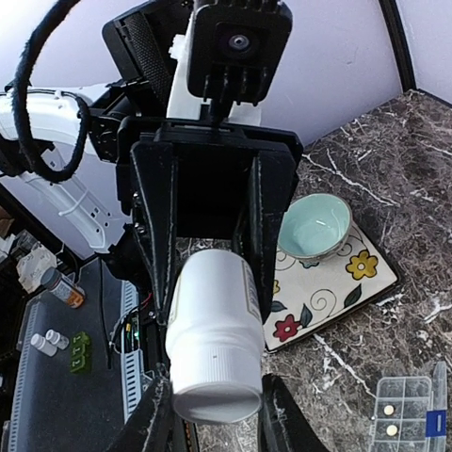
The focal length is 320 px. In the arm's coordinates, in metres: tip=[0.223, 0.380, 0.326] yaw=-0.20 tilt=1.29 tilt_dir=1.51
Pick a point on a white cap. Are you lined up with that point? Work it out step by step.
White cap: pixel (217, 381)
Going straight down, the gripper lands at: (216, 390)
Offset right in the picture ≈ 0.008 m
Offset up in the picture ≈ -0.003 m
Picture right, in the arm's axes = (cos(yaw), sin(yaw)) = (cos(-0.20), sin(-0.20)) = (0.980, -0.199)
Picture up, in the arm's axes = (-sin(yaw), cos(yaw)) = (0.199, 0.980)
Move = offset right × picture right + offset up × picture up = 0.008 × (0.980, -0.199) + (-0.003) × (0.199, 0.980) = (0.007, -0.005) m
Target = tip + move = (0.223, 0.380) + (0.007, -0.005) = (0.230, 0.375) m
Length of the move = √(0.007² + (-0.005)²) = 0.009 m
Lined up (within 0.02 m)? 0.009 < 0.02, so yes
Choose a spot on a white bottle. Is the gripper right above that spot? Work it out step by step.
White bottle: pixel (215, 338)
Going straight down, the gripper lands at: (216, 390)
Offset right in the picture ≈ 0.007 m
Offset up in the picture ≈ 0.012 m
Picture right, in the arm's axes = (cos(yaw), sin(yaw)) = (cos(-0.20), sin(-0.20)) = (0.980, -0.199)
Picture up, in the arm's axes = (-sin(yaw), cos(yaw)) = (0.199, 0.980)
Move = offset right × picture right + offset up × picture up = 0.007 × (0.980, -0.199) + 0.012 × (0.199, 0.980) = (0.009, 0.010) m
Target = tip + move = (0.223, 0.380) + (0.009, 0.010) = (0.232, 0.390) m
Length of the move = √(0.009² + 0.010²) = 0.013 m
Lined up (within 0.02 m)? 0.013 < 0.02, so yes
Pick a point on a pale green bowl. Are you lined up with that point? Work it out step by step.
Pale green bowl: pixel (316, 221)
Going straight down, the gripper lands at: (216, 390)
Offset right in the picture ≈ 0.039 m
Offset up in the picture ≈ 0.321 m
Picture right, in the arm's axes = (cos(yaw), sin(yaw)) = (cos(-0.20), sin(-0.20)) = (0.980, -0.199)
Picture up, in the arm's axes = (-sin(yaw), cos(yaw)) = (0.199, 0.980)
Move = offset right × picture right + offset up × picture up = 0.039 × (0.980, -0.199) + 0.321 × (0.199, 0.980) = (0.102, 0.307) m
Target = tip + move = (0.223, 0.380) + (0.102, 0.307) = (0.325, 0.687) m
Length of the move = √(0.102² + 0.307²) = 0.324 m
Lined up (within 0.02 m)? 0.324 ≥ 0.02, so no
